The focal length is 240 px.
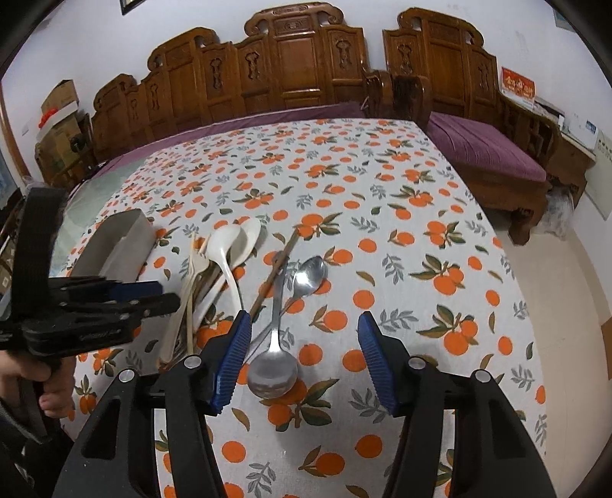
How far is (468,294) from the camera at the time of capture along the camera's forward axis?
20.6 centimetres

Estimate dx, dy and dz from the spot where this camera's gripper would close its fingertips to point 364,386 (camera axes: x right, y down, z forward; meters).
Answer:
(0.048, 0.069, 0.040)

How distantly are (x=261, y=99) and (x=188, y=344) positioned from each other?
1275 millimetres

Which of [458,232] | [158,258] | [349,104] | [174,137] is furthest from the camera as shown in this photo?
[174,137]

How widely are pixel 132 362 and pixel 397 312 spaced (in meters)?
0.294

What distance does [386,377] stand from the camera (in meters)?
0.073

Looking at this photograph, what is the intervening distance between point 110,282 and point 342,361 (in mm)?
230

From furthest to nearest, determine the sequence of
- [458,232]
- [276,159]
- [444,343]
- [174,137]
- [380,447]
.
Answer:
1. [174,137]
2. [276,159]
3. [458,232]
4. [444,343]
5. [380,447]

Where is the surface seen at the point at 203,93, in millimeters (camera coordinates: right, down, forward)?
(-593, -966, 1036)

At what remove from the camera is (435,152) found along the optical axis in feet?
1.333

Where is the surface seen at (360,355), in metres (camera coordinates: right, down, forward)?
(0.048, 0.084, 0.188)

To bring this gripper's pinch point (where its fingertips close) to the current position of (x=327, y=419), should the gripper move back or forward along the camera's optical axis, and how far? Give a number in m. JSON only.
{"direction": "forward", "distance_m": 0.026}

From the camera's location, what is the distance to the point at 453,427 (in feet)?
0.420

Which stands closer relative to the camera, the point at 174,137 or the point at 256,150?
the point at 256,150

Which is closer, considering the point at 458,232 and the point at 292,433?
the point at 292,433

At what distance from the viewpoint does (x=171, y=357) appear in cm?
18.9

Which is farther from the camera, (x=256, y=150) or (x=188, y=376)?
(x=256, y=150)

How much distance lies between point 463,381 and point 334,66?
132.5cm

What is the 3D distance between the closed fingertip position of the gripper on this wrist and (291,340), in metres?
0.085

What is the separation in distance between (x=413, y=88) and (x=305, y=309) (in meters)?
0.806

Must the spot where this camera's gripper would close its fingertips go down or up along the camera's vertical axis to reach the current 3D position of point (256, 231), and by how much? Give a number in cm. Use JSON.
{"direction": "up", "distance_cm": 6.9}

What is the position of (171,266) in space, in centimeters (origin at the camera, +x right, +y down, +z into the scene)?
(-18.0, 1.1, 28.3)

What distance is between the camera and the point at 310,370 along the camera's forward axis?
18.5 cm

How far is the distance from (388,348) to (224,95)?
1439 millimetres

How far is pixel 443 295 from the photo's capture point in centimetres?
21.1

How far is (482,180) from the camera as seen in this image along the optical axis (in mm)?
630

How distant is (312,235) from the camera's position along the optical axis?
0.939 ft
